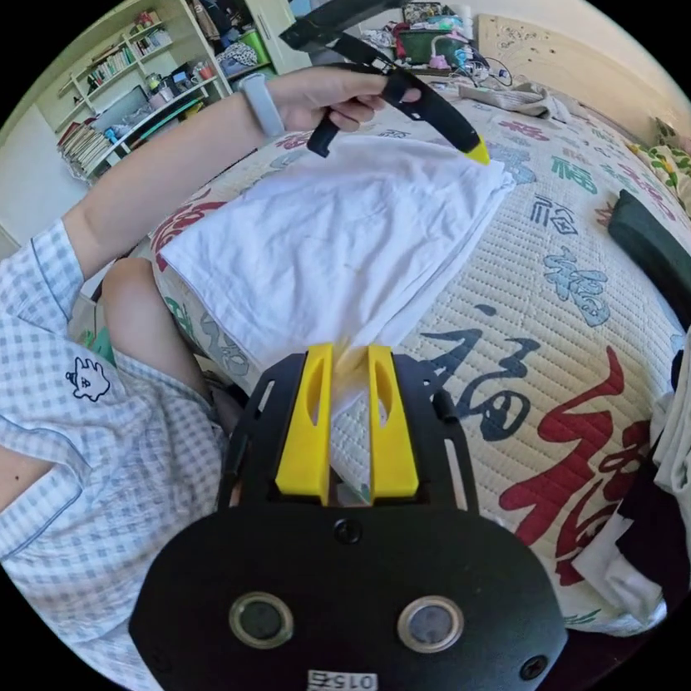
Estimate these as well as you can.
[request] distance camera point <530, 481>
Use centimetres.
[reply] 12.4 centimetres
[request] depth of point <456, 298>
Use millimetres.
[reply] 204 millimetres
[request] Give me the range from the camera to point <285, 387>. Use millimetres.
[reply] 91 millimetres
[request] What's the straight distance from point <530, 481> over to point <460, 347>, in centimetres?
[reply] 12.5 centimetres
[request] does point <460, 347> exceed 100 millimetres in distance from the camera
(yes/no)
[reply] yes
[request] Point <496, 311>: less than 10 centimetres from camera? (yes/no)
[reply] no
